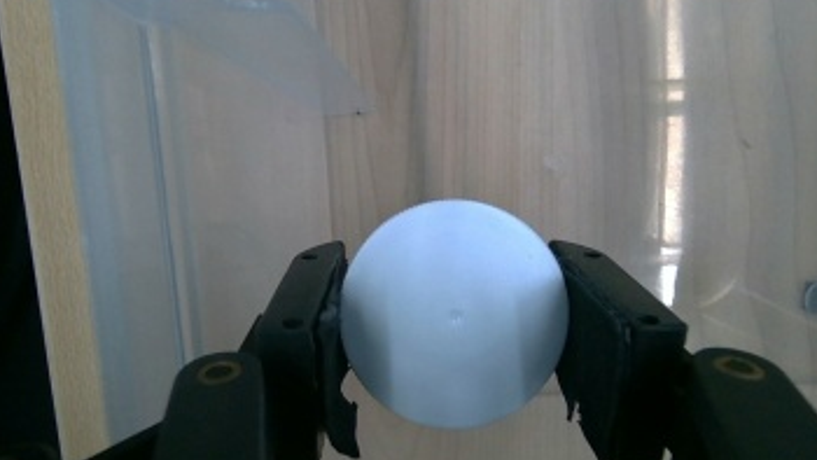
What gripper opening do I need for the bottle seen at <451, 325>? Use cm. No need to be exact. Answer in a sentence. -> The real-world width of the bottle seen at <451, 325> is close to 4 cm.
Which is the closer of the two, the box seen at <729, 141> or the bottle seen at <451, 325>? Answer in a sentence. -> For the box seen at <729, 141> versus the bottle seen at <451, 325>, closer to the camera is the bottle.
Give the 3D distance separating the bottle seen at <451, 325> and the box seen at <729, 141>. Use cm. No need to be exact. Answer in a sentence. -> The distance from the bottle seen at <451, 325> to the box seen at <729, 141> is 12 cm.
